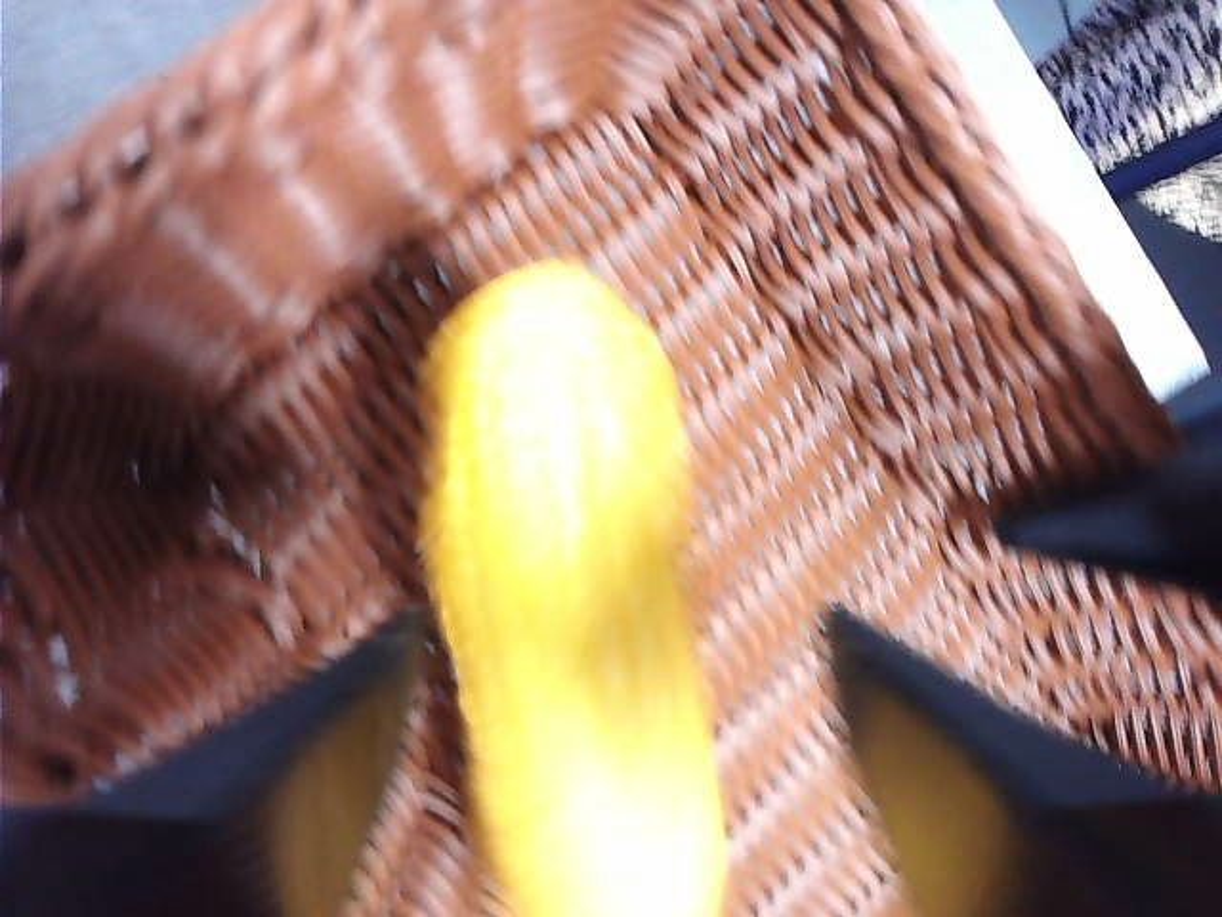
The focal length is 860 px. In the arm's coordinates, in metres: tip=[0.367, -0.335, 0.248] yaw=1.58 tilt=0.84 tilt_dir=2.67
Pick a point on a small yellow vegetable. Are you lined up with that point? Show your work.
Small yellow vegetable: pixel (564, 575)
Spot straight below the gripper: (503, 674)
Offset right in the picture: about 0.008 m
Offset up in the picture: about 0.019 m
Picture right, in the arm's axes = (cos(yaw), sin(yaw)) = (cos(1.58), sin(1.58)) = (-0.009, 1.000)
Picture up, in the arm's axes = (-sin(yaw), cos(yaw)) = (-1.000, -0.009)
Move = offset right * picture right + offset up * picture up = 0.008 * (-0.009, 1.000) + 0.019 * (-1.000, -0.009) = (-0.019, 0.008) m
Target = tip + move = (0.367, -0.335) + (-0.019, 0.008) = (0.348, -0.327) m
Distance to move = sqrt((-0.019)^2 + 0.008^2) = 0.021 m
Lined up (within 0.02 m)? 0.021 >= 0.02, so no
